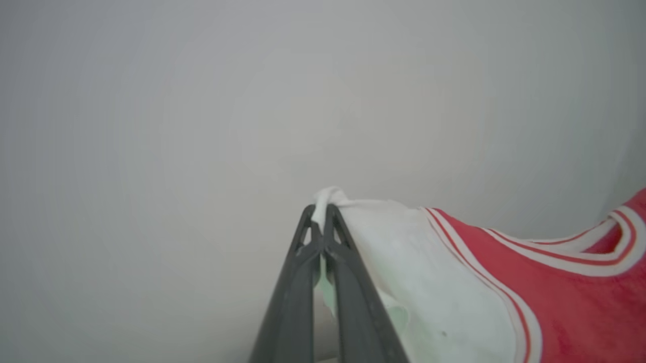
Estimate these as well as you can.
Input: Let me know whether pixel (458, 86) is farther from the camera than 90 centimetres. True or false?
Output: false
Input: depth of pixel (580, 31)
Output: ~44.5 centimetres
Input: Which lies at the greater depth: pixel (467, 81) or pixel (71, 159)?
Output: pixel (467, 81)
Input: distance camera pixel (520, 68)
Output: ~43.4 centimetres
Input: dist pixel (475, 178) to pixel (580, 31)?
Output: ~34.9 centimetres
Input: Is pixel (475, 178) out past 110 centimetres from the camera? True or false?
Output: false
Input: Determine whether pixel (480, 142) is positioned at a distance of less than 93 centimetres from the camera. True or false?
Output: true
